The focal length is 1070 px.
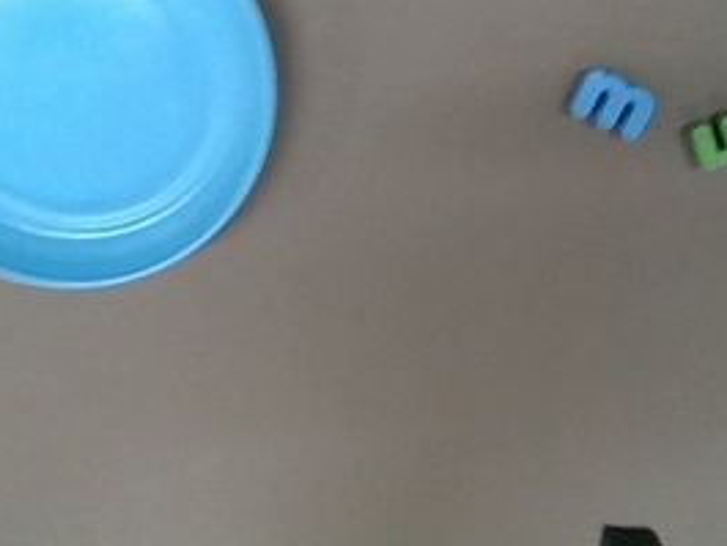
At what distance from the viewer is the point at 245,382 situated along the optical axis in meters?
0.571

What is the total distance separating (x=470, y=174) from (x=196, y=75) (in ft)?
0.466

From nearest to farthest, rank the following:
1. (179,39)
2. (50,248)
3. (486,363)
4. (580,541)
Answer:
(179,39), (50,248), (486,363), (580,541)

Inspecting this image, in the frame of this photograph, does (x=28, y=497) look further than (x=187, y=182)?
Yes

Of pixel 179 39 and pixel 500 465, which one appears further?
pixel 500 465

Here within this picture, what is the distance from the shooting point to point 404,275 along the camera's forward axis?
54.7 centimetres

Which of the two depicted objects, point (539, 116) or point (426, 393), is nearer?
point (539, 116)

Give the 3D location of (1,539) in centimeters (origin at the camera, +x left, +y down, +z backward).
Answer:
(20.4, 14.9, -60.9)

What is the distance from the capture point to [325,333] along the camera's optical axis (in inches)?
22.02

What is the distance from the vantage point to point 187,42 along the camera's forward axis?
0.492 meters

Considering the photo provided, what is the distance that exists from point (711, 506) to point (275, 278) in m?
0.277

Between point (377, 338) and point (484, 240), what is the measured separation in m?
0.077

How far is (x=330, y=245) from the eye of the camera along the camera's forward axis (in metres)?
0.540

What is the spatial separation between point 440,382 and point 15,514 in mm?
249

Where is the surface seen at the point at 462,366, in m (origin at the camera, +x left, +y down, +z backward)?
(-0.052, 0.048, -0.568)

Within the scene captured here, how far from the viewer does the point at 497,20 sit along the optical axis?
49.5 centimetres

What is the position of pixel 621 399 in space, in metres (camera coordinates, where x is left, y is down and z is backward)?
(-0.138, 0.067, -0.578)

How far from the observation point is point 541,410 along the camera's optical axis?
22.81 inches

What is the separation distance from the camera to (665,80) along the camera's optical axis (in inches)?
19.99

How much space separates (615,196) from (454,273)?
0.090m

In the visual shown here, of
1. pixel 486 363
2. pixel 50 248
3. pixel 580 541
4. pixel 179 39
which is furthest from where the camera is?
pixel 580 541

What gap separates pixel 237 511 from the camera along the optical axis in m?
0.603

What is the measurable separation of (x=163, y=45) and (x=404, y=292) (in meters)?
0.174
